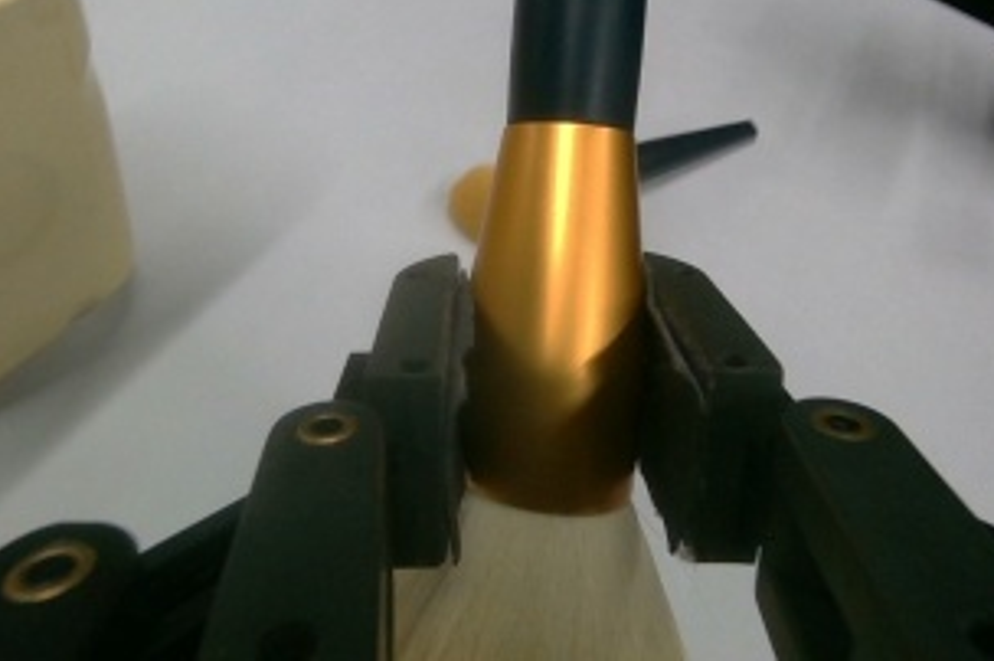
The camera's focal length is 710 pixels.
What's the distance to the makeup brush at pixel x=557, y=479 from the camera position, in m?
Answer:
The depth is 0.081 meters.
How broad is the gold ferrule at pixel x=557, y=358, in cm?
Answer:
About 2.0 centimeters, judging by the image.
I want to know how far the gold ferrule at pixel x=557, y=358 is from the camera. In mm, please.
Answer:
That's 80 millimeters.
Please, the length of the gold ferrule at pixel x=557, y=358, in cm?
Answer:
I'd put the gold ferrule at pixel x=557, y=358 at 4.4 centimeters.
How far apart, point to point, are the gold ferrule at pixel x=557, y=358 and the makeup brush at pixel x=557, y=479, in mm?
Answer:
Close to 14 millimeters.
